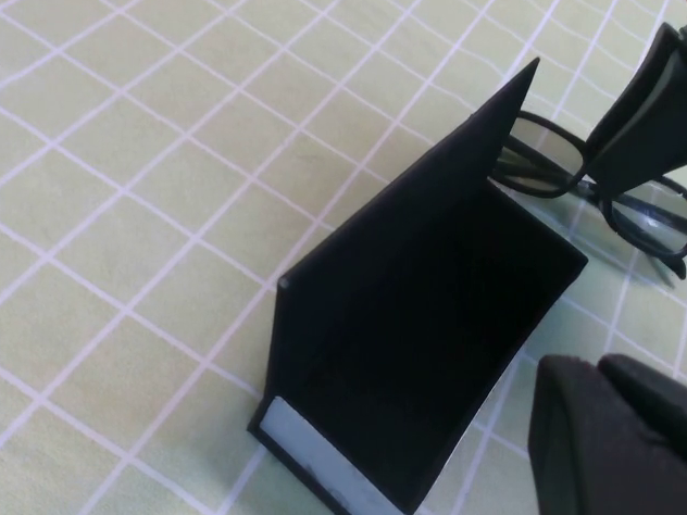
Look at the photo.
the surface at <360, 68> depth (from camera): 0.40 meters
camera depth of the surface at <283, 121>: 0.35 meters
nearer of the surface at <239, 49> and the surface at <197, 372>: the surface at <197, 372>
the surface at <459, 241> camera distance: 0.32 meters
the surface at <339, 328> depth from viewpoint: 0.26 meters
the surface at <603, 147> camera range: 0.35 meters
